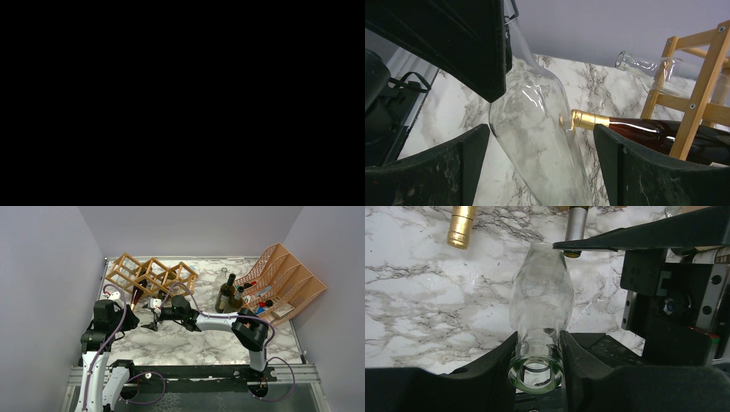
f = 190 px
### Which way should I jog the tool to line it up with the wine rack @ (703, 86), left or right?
To grasp the wine rack @ (703, 86), the jaws have to slide right.

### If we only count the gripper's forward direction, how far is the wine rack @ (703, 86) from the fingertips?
Along where the gripper points, the separation between its tips and the wine rack @ (703, 86) is 8.7 centimetres.

